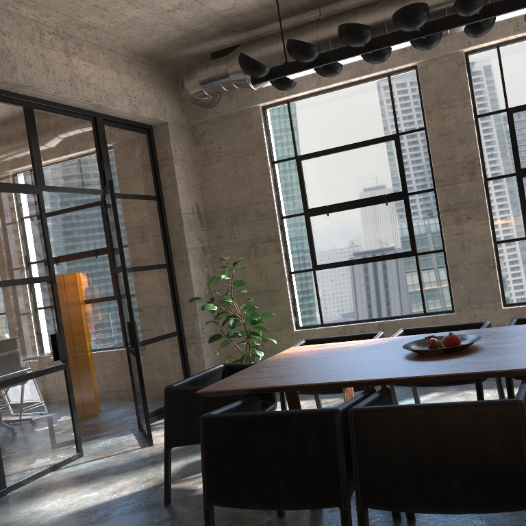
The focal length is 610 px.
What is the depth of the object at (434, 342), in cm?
344.8
